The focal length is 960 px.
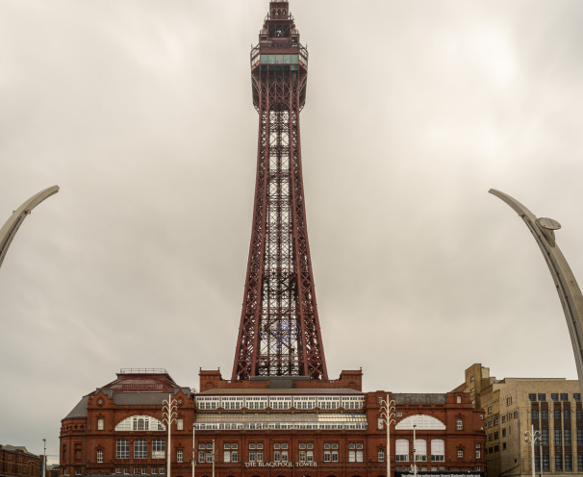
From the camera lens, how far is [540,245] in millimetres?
35800

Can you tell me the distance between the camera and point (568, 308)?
114 ft

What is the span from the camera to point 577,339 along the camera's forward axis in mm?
34359

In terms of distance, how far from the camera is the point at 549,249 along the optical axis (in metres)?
35.3

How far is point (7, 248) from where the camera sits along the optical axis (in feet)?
115

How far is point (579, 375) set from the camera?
34798 millimetres
